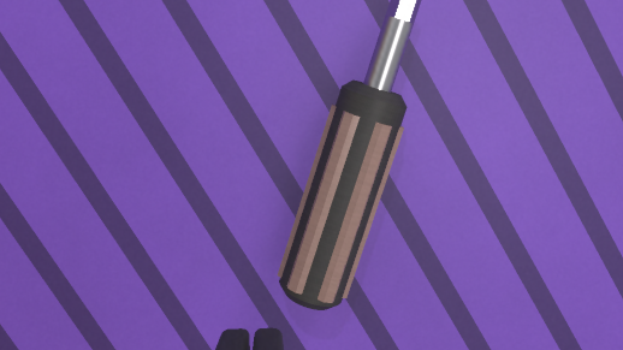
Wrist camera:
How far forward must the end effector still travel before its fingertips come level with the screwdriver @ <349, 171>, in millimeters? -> 82
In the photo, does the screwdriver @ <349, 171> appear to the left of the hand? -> no
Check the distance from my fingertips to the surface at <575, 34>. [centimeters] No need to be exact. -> 16
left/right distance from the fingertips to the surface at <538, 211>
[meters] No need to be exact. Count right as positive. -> 0.10
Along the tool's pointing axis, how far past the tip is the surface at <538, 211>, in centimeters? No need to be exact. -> 11
